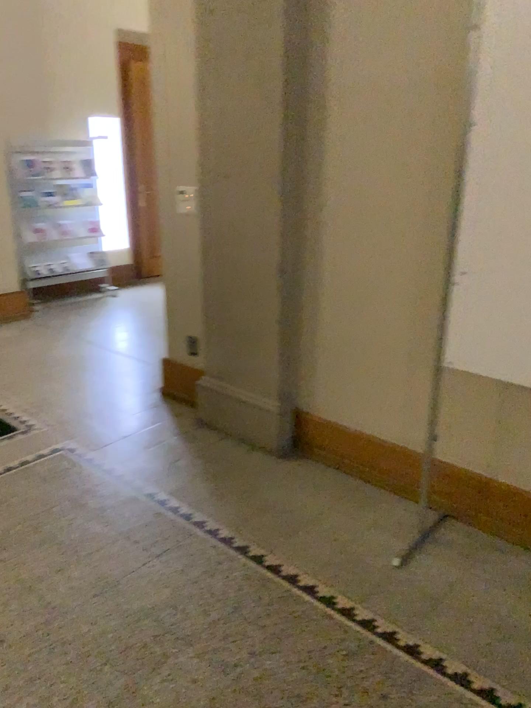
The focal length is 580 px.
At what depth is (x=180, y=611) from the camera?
6.39ft

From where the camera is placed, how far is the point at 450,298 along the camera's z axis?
6.54ft

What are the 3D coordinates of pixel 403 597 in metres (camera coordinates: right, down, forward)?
(0.48, 0.86, 2.01)

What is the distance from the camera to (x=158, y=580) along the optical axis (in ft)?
6.85

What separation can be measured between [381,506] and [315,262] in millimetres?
1122

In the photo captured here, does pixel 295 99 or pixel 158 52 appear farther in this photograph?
pixel 158 52

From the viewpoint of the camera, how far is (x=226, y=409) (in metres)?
3.12

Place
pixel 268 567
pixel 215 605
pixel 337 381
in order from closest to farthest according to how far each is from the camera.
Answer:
pixel 215 605 < pixel 268 567 < pixel 337 381

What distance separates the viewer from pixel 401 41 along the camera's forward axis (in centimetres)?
218

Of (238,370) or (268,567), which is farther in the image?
(238,370)

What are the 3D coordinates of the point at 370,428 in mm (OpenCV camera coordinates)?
(489, 380, 2693)

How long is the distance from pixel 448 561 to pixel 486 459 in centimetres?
43

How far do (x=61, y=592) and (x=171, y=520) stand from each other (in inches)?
20.8

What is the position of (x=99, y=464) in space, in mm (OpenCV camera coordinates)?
(-805, 579, 2857)

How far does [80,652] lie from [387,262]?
1.80 m

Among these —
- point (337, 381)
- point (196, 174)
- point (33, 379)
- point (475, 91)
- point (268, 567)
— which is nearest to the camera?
point (475, 91)

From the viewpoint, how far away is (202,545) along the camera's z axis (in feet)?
7.47

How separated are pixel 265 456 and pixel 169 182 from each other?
1.56m

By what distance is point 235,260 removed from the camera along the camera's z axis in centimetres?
287

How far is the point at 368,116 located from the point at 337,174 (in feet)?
0.87

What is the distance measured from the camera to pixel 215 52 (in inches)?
105

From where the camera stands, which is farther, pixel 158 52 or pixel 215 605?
pixel 158 52

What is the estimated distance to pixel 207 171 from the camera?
9.39 ft
